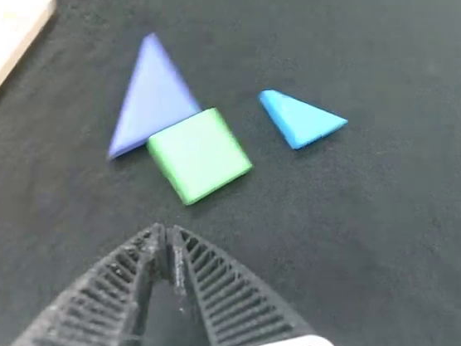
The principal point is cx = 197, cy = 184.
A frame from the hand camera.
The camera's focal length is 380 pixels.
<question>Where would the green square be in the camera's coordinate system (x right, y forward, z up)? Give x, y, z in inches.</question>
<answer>(0.0, 6.8, 0.5)</answer>
